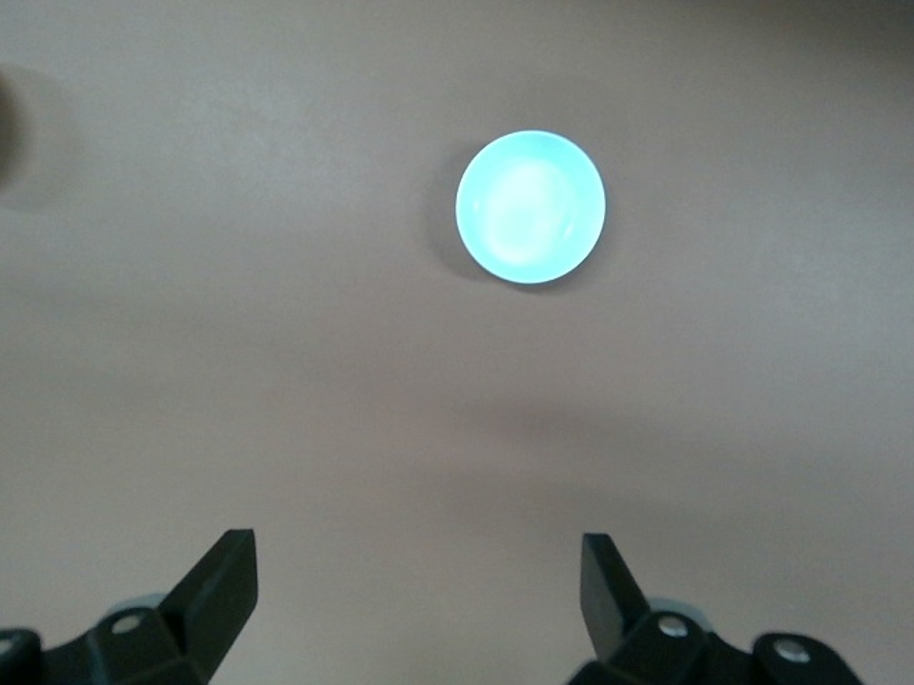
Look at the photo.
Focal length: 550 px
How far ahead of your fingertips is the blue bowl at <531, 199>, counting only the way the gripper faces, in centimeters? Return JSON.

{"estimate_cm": 33.5}

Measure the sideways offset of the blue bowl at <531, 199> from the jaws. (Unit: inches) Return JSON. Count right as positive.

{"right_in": 3.0}

